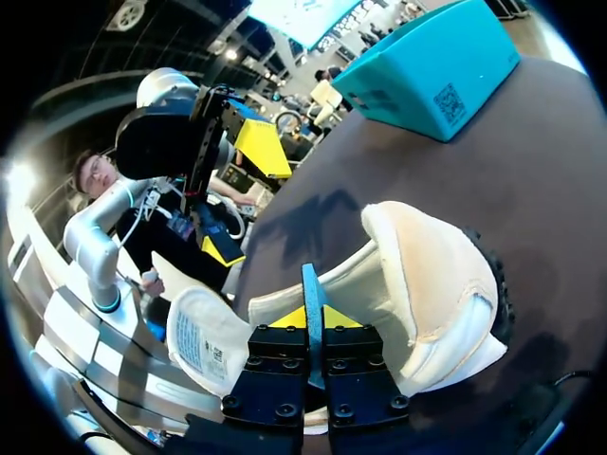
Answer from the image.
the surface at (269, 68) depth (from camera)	458.1 centimetres
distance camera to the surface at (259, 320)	11.9 centimetres
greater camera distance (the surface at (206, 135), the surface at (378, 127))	The surface at (378, 127)
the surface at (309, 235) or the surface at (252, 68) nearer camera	The surface at (309, 235)
